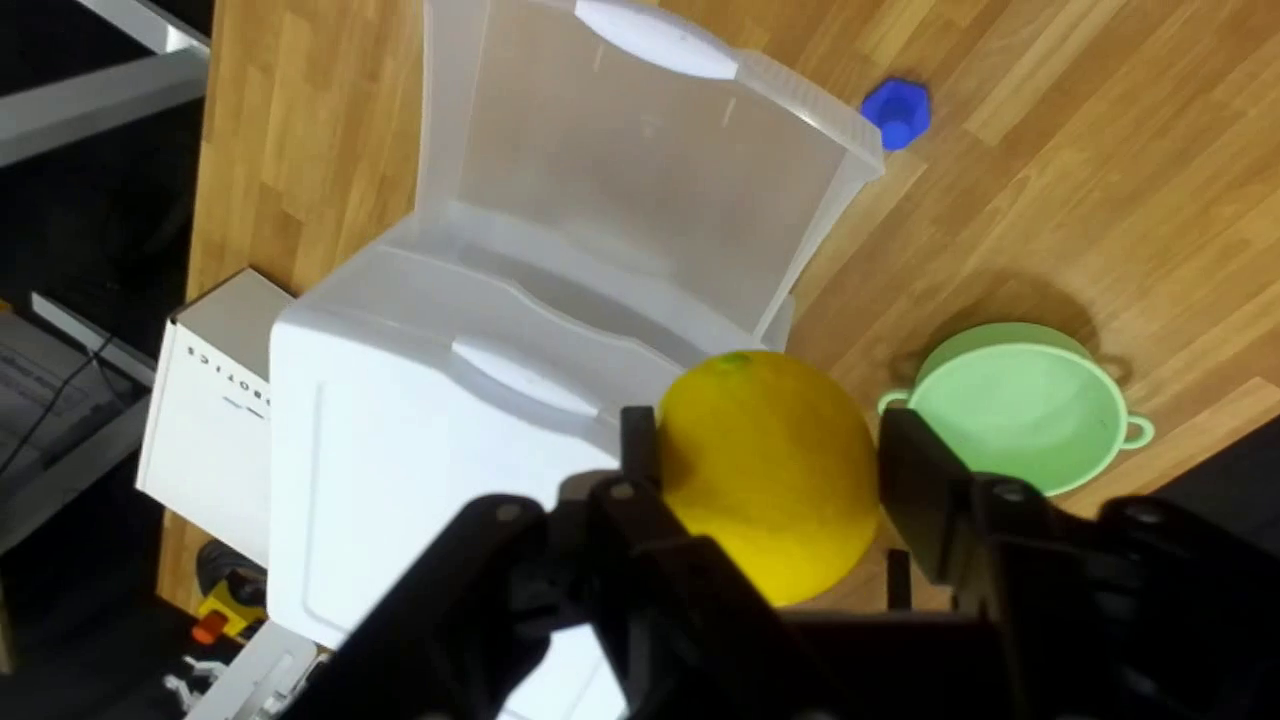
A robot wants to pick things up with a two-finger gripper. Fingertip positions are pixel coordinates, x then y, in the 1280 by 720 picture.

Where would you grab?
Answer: [[1076, 380], [1127, 358]]

